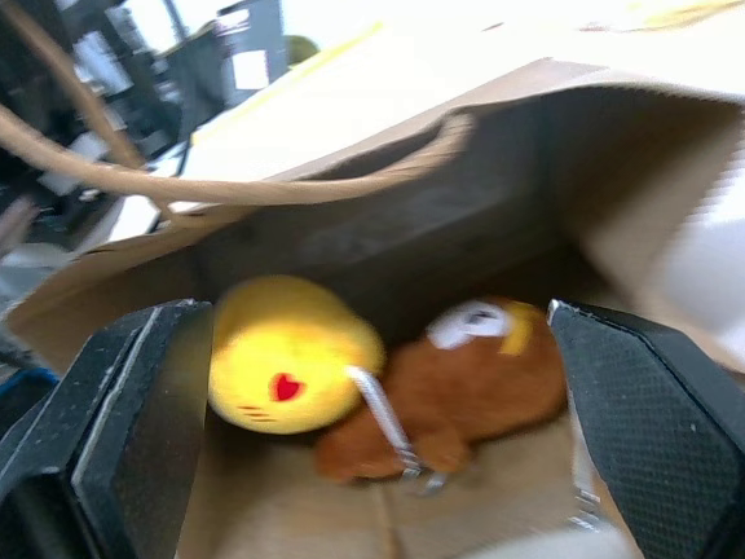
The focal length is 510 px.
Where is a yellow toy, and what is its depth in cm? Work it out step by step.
Location: (286, 338)
Endpoints: (290, 432), (306, 281)
Apparent span = √((306 - 290)² + (432 - 281)²) = 152 px
Physical span ≈ 6.2 cm
Distance from the camera = focal length · physical span / apparent span = 510 · 6.2 / 152 = 20.8 cm
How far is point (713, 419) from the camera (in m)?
0.060
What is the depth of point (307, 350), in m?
0.197
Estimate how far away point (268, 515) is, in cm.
20.0
